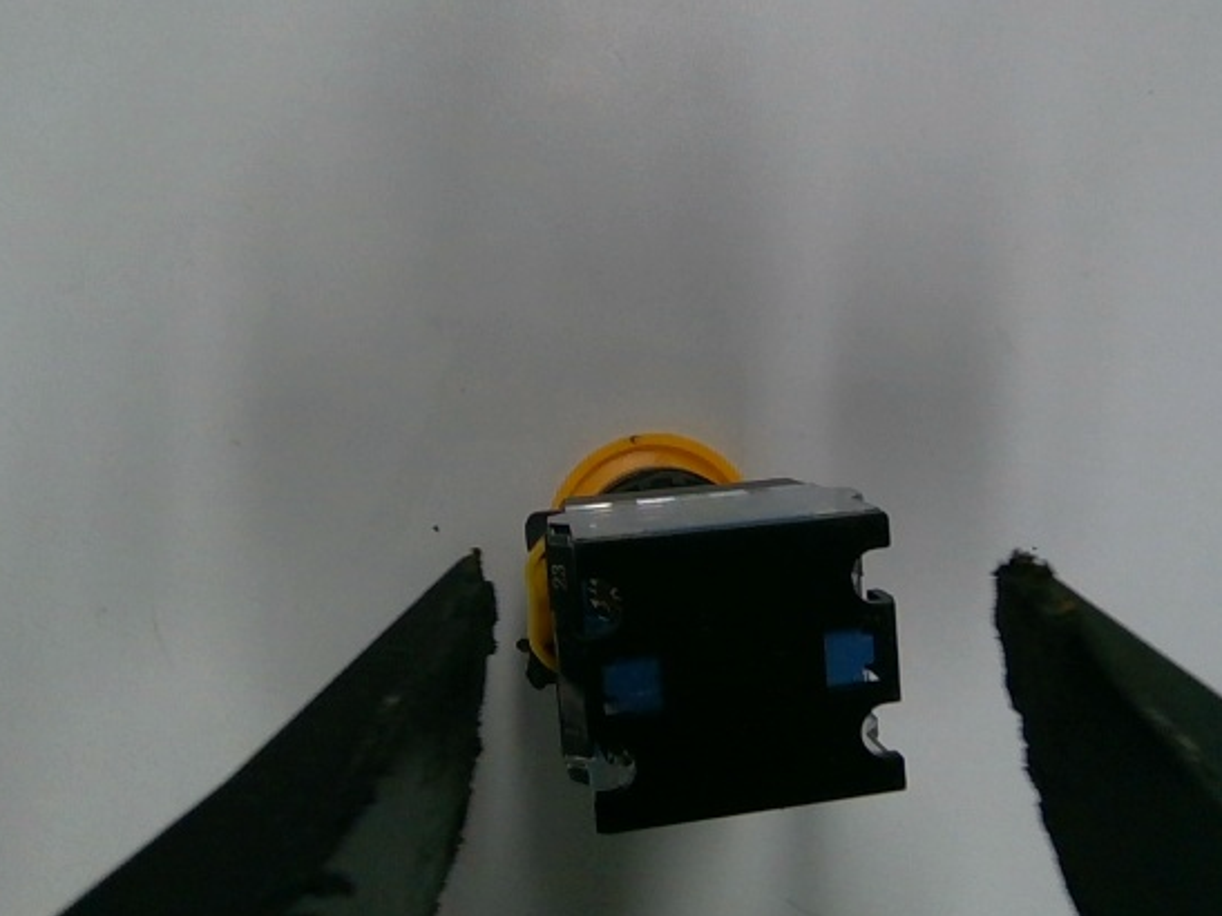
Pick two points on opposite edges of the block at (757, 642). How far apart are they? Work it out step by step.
Physical span ≈ 3.6 cm
Edge pixels: (554, 669), (895, 624)
Apparent span = √((895 - 554)² + (669 - 624)²) = 344 px
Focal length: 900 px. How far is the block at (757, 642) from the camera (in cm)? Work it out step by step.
Distance = focal length × physical span / apparent span = 900 × 3.6 / 344 = 9.4 cm
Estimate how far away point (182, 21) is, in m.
0.155
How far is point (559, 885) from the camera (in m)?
0.161
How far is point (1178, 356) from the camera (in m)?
0.181
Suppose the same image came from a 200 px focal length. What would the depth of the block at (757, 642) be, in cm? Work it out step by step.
Distance = focal length × physical span / apparent span = 200 × 3.6 / 344 = 2.1 cm
